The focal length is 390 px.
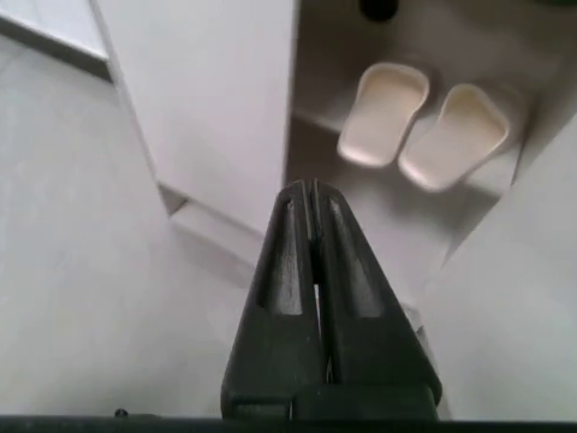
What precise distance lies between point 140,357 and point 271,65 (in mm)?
610

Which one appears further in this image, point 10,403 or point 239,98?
point 10,403

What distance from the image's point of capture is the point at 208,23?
42.2 centimetres

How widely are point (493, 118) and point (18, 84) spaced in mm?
1246

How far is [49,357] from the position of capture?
75.3 centimetres

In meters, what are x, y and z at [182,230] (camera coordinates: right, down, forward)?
(-0.243, 0.031, 0.899)

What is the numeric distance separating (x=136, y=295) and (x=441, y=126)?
660 millimetres

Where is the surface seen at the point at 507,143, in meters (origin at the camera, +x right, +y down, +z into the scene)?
(0.282, -0.094, 0.512)

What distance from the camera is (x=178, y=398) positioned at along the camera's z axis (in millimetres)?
725

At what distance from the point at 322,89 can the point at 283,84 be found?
15.1 centimetres

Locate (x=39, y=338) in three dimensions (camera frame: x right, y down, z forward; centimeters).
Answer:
(-49.2, 24.1, 76.9)

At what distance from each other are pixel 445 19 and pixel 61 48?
3.493 feet

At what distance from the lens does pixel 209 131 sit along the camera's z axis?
1.867ft

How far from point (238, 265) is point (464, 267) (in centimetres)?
48.9

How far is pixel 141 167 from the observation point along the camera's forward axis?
983 mm

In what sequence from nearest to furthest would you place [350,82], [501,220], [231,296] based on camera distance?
[501,220] → [350,82] → [231,296]

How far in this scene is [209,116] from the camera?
1.778ft

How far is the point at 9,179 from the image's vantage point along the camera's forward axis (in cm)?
95.9

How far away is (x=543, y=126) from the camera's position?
1.517 feet

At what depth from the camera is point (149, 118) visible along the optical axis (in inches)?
24.09

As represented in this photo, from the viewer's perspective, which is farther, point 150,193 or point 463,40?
point 150,193

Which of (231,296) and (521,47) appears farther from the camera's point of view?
(231,296)

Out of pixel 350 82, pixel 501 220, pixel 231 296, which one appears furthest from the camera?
pixel 231 296
